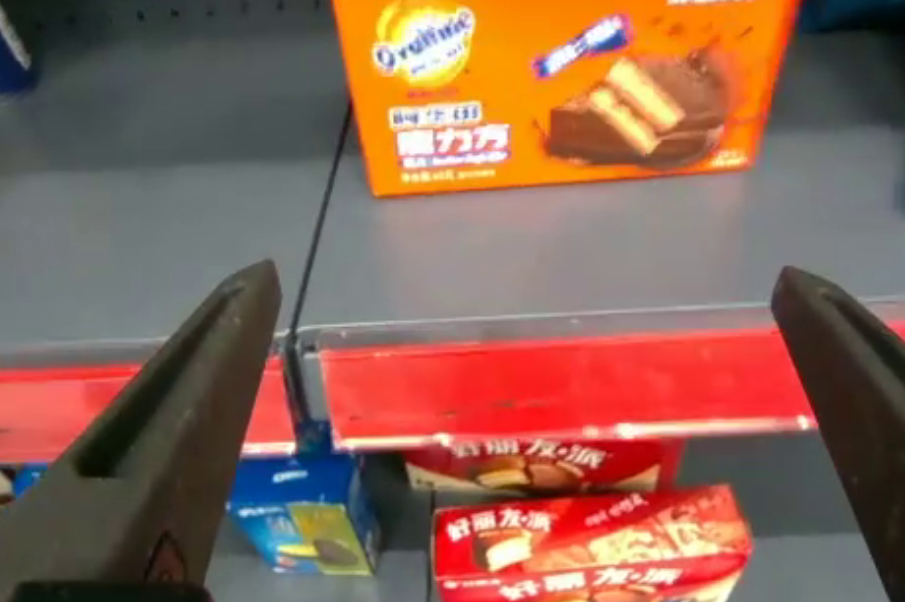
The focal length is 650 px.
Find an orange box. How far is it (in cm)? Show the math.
Pixel: (559, 65)
Edge pixels: (349, 73), (776, 73)
Size in pixels = 776 - 349 = 427 px
Actual size ~ 18.7 cm
Distance from the camera = focal length * actual size / size in pixels = 650 * 18.7 / 427 = 28.5 cm
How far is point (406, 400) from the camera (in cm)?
25.8
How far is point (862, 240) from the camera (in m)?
0.278
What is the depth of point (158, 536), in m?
0.076
